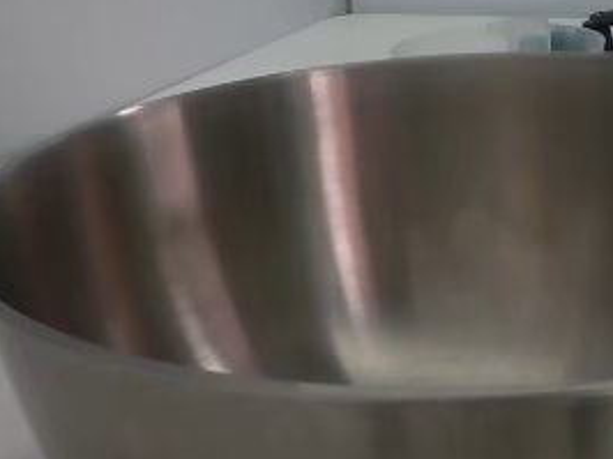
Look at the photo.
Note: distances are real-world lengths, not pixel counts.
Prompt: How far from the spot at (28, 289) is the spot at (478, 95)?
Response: About 0.149 m

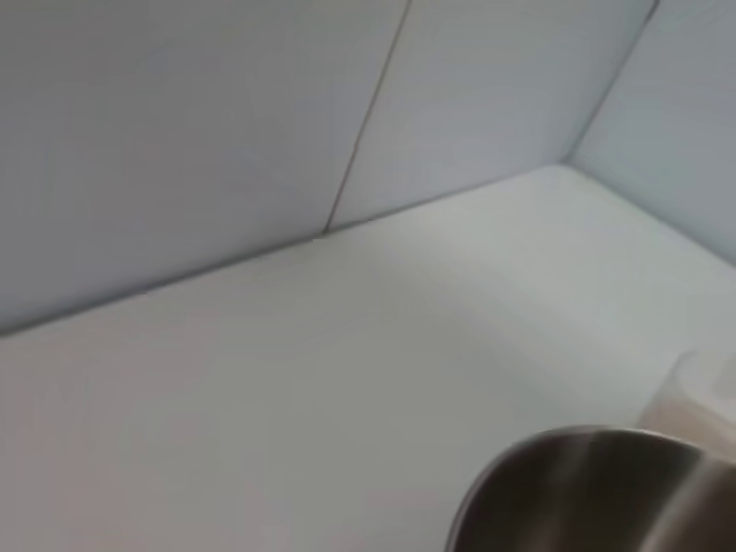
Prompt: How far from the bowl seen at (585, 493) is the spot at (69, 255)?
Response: About 0.267 m

